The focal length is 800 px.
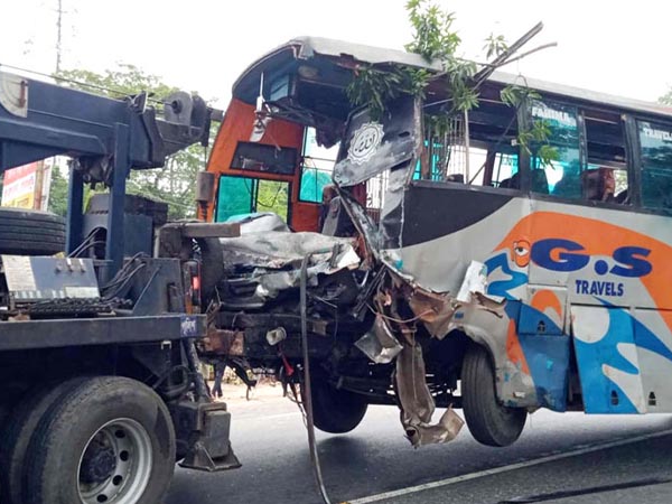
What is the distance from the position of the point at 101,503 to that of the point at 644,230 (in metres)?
4.99

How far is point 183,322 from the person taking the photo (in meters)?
4.65

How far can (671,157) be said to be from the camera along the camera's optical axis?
7284mm

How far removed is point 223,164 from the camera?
23.8 ft

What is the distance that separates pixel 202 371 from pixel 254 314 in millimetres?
755

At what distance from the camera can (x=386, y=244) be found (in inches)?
227

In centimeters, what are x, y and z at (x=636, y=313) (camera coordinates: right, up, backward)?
(252, -51, -682)

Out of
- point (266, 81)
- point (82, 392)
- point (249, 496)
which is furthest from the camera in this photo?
point (266, 81)

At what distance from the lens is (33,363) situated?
13.5 feet

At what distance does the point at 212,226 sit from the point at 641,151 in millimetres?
3990

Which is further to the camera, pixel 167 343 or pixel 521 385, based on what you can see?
pixel 521 385

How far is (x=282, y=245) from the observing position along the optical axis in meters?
6.04

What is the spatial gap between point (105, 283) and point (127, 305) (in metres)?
0.25

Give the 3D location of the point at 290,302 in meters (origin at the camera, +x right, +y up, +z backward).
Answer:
(-0.33, -0.37, -5.77)

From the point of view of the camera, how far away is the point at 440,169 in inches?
239

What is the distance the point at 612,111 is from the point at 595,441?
11.0ft

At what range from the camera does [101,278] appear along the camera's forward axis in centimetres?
476

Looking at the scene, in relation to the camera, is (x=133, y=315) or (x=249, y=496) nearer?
(x=133, y=315)

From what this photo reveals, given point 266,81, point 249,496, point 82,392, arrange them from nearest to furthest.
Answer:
point 82,392
point 249,496
point 266,81

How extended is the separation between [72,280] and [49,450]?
929 millimetres

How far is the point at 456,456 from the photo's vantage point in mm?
7230

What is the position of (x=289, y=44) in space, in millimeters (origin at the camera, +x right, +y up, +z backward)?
(-334, 1489, -5726)

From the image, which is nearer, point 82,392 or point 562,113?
point 82,392
